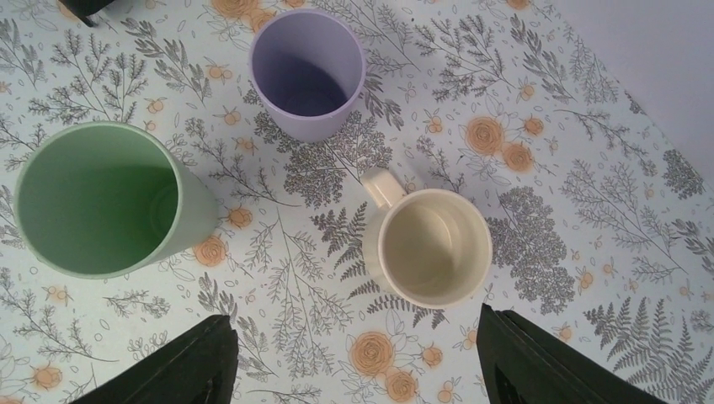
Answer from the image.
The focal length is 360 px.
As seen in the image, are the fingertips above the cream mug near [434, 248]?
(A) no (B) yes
A
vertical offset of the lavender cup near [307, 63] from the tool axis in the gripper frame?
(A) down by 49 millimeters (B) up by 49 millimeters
B
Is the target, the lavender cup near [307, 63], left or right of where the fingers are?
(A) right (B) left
B
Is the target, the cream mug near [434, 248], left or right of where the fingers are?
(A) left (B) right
B
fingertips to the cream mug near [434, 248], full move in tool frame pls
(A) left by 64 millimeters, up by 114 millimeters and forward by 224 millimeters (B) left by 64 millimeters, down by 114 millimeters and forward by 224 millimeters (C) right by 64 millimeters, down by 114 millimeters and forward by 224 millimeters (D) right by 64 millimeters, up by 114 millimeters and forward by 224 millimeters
C
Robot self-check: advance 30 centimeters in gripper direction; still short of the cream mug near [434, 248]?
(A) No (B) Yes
A
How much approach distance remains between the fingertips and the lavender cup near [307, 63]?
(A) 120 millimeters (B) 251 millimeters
B
